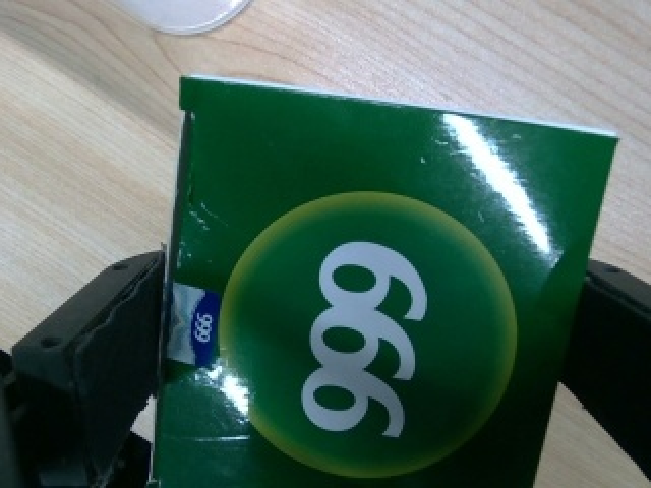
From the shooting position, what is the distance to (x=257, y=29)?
146 mm

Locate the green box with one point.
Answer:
[375,306]

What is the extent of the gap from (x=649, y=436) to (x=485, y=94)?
10.9 cm

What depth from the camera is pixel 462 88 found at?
145 mm

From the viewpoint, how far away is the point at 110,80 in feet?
0.50

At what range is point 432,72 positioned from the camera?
0.14 m

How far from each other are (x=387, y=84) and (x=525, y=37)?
0.05 meters

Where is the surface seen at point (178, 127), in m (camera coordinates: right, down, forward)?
(-0.051, -0.041, 0.152)

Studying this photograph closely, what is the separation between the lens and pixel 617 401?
0.08 metres

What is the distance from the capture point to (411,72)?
14.5 centimetres

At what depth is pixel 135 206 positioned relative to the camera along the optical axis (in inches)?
6.17

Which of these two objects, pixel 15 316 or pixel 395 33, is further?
pixel 15 316

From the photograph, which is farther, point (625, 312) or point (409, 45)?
point (409, 45)

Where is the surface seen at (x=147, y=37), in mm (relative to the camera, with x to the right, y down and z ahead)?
(-61, -70, 149)

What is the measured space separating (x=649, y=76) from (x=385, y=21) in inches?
3.37

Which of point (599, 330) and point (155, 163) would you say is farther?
point (155, 163)

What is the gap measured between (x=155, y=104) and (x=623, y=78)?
15.4 centimetres

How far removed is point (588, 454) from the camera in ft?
0.52
